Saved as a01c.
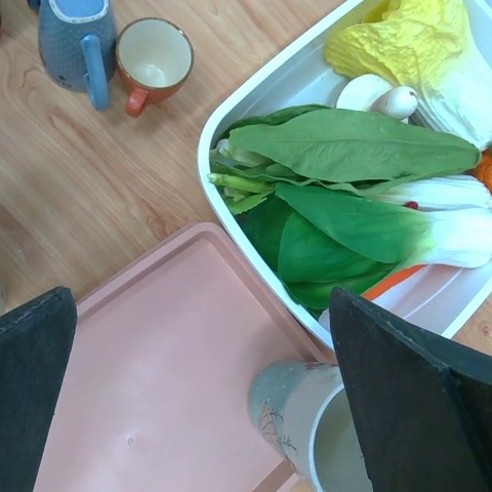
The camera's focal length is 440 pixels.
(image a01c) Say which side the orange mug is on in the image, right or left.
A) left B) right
A

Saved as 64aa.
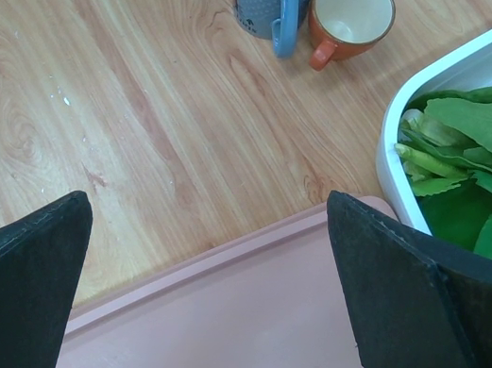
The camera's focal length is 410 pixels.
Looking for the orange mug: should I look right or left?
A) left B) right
B

